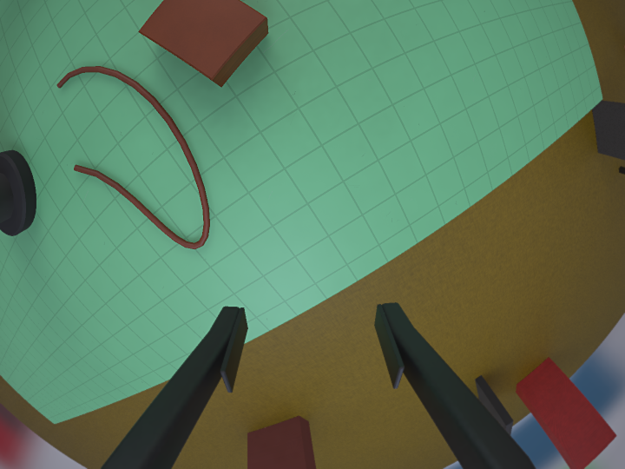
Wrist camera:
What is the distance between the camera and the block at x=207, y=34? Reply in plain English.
The depth is 12.9 cm.

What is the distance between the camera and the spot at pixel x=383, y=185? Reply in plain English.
The depth is 21.7 cm.

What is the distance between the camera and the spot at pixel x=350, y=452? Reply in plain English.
The depth is 165.0 cm.

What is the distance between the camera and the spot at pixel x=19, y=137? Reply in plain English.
The depth is 14.5 cm.

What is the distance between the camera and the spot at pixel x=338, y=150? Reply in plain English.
The depth is 20.2 cm.

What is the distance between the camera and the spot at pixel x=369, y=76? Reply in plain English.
The depth is 18.3 cm.

